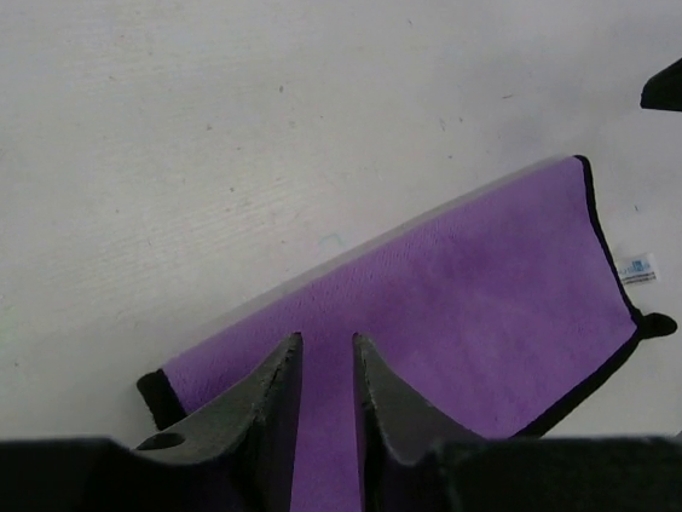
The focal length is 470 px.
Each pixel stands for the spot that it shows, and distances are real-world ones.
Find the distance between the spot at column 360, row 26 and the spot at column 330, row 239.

0.126m

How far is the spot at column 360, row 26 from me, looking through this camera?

0.267m

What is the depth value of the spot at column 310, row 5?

0.255m

